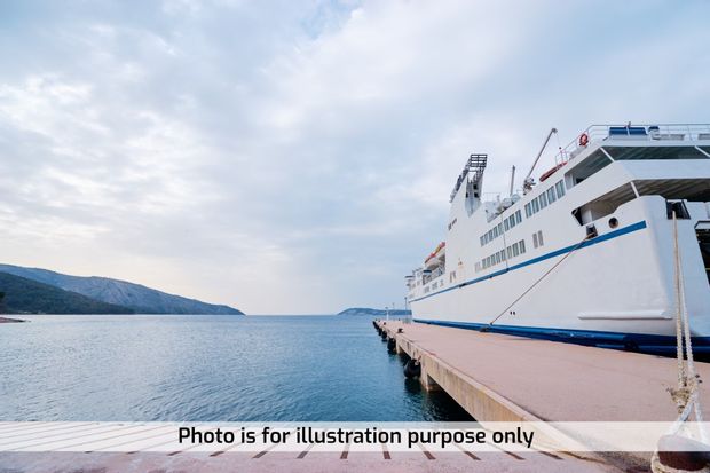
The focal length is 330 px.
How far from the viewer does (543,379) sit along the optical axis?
27.4 ft

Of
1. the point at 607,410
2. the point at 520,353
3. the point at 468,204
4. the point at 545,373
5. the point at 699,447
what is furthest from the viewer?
the point at 468,204

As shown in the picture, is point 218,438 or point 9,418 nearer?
point 218,438

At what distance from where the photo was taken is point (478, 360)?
12.1 meters

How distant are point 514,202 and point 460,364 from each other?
16.5 m

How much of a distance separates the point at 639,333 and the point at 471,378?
8.03 meters

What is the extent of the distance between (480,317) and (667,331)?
17132 mm

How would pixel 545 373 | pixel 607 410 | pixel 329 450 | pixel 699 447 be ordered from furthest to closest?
pixel 545 373 > pixel 607 410 > pixel 329 450 > pixel 699 447

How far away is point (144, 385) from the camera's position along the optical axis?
2025cm

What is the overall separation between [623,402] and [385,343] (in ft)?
141

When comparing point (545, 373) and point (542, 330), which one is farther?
point (542, 330)

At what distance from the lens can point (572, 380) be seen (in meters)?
8.12

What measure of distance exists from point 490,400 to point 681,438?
159 inches

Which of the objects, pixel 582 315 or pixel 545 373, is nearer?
pixel 545 373

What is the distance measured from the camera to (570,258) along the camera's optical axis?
15484mm

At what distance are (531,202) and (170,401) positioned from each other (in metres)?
22.8

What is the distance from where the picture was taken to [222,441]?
5.45m

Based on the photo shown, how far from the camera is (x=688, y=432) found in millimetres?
3672

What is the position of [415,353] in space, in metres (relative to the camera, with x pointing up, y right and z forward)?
(-6.77, 3.49, 18.84)

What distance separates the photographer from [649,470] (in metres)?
3.71

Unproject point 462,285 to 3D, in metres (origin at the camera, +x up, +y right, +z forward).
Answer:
(-4.91, 10.68, 32.44)

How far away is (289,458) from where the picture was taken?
4.45 m

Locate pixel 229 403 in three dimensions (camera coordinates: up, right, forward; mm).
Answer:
(-8310, -6232, 16156)
